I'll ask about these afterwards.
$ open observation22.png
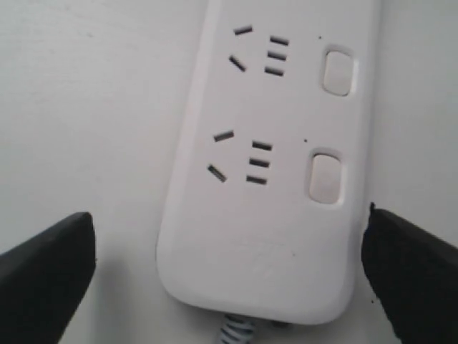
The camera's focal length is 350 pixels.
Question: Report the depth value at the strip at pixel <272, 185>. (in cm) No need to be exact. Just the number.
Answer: 13

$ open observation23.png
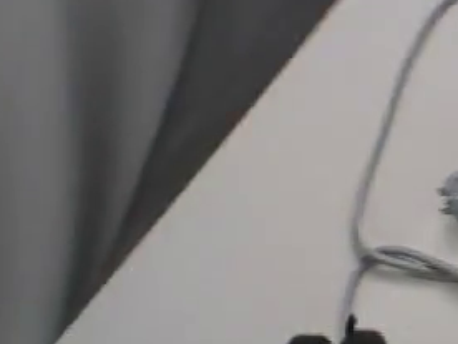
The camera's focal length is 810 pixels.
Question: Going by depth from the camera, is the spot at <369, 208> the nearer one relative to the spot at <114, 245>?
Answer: yes

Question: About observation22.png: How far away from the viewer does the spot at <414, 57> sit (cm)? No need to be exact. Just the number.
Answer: 18

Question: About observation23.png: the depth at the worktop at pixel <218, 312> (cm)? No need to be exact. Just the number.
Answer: 70

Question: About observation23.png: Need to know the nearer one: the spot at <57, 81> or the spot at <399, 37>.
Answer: spot at <399, 37>

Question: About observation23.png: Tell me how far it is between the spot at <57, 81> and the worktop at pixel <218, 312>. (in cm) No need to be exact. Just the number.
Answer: 38

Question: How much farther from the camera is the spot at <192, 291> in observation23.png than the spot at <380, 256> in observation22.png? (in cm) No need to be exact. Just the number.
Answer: 62

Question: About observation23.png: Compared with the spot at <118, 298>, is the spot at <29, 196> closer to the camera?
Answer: no

